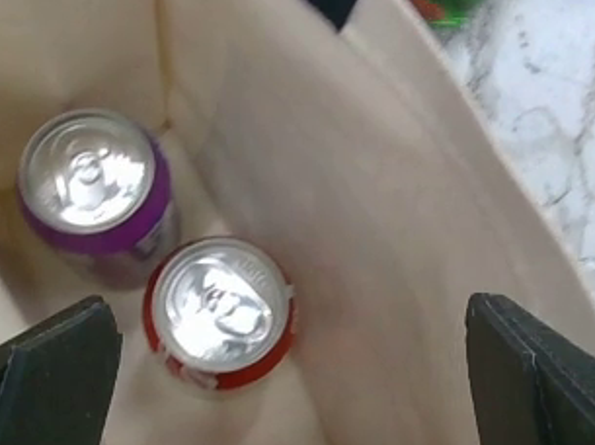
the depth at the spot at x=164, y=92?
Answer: It's 406 millimetres away.
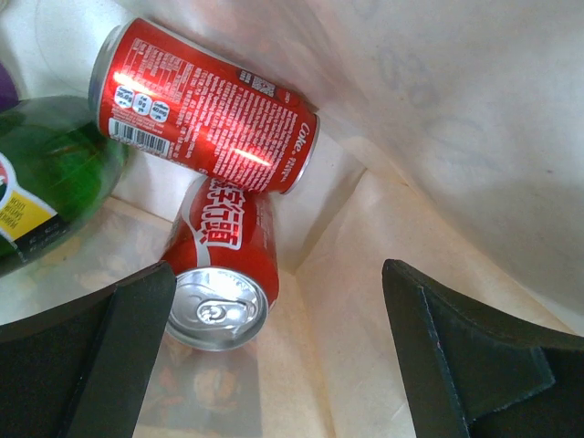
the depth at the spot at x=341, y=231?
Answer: It's 239 millimetres away.
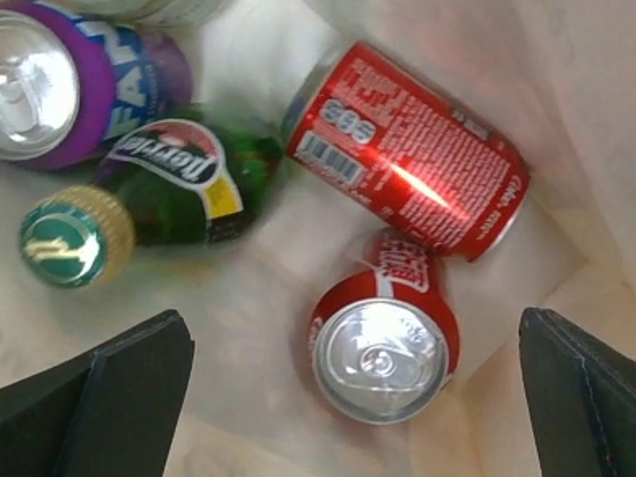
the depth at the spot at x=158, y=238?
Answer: It's 219 millimetres away.
